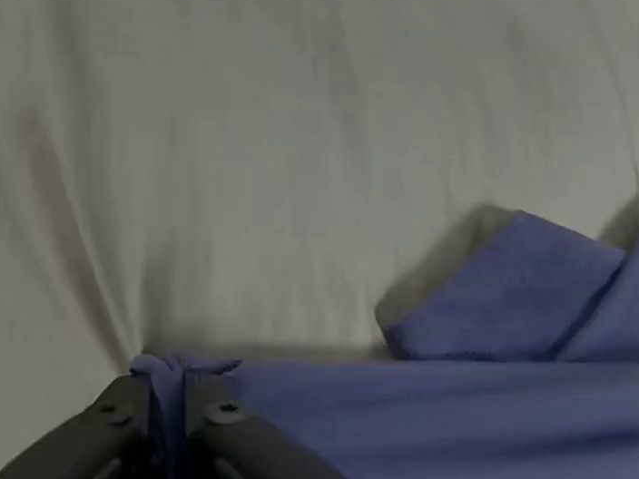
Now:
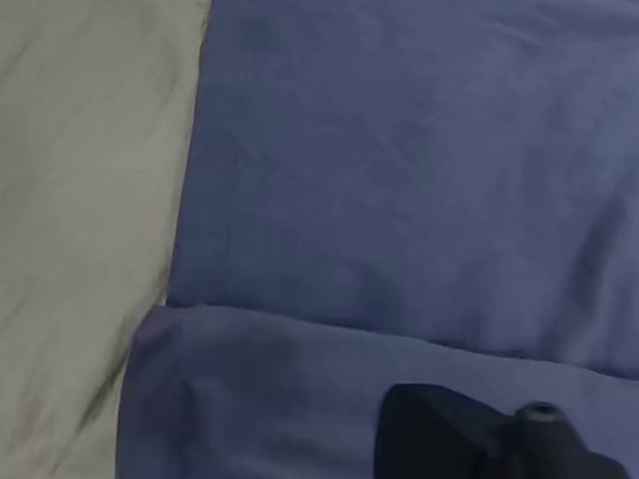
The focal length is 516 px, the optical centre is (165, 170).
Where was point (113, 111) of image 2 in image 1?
out of view
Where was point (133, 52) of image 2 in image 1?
out of view
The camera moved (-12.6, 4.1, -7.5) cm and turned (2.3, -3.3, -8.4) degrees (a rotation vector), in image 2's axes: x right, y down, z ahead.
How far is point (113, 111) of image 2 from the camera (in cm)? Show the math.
Match in image 1: out of view, so can't triangulate
Depth ≈ 21.2 cm
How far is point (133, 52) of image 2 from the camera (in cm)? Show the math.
Match in image 1: out of view, so can't triangulate
Depth ≈ 22.9 cm
